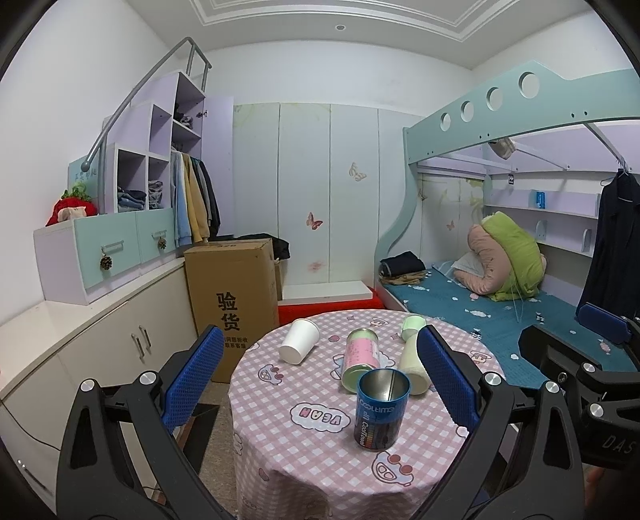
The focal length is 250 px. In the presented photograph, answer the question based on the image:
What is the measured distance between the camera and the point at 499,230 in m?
1.381

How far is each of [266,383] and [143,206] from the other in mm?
1008

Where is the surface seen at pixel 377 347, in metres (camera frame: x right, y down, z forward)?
(0.106, 0.169, 0.431)

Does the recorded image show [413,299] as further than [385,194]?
No

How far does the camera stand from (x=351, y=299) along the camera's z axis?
5.390ft

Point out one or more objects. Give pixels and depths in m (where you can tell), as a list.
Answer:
- pink checked cloth [320,452]: 0.257 m
- white paper cup [299,340]: 0.478 m
- low white cabinet [100,343]
- cardboard box [234,303]: 1.181 m
- blue tin cup [381,407]: 0.232 m
- pink tin [360,357]: 0.389 m

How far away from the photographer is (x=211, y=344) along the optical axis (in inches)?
3.79

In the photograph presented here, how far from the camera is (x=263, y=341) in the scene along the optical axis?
562mm

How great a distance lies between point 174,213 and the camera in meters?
1.185

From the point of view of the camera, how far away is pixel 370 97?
5.561ft

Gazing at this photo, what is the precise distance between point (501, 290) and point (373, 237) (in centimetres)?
106.7

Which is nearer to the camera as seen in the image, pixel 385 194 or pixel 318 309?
pixel 318 309

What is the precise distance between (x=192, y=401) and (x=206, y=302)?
1234 mm

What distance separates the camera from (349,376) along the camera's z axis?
371 millimetres

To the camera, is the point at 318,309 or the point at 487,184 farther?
the point at 487,184

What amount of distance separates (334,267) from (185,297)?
116.2 cm

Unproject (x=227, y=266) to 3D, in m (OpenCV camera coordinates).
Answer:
(-0.452, 0.044, 1.130)

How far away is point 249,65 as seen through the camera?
4.992 ft
